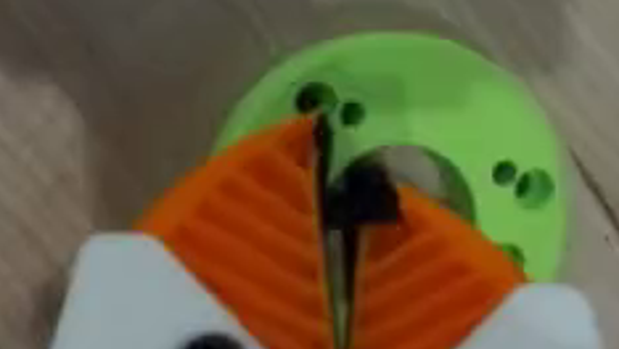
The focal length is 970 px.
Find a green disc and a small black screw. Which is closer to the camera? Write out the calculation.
Green disc: pixel (485, 122), depth ≈ 22.4 cm
Small black screw: pixel (366, 199), depth ≈ 18.0 cm
Depths: 18.0 < 22.4
Closer to the camera: small black screw
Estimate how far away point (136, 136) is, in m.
0.226
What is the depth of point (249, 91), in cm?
22.7
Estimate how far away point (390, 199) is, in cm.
18.1
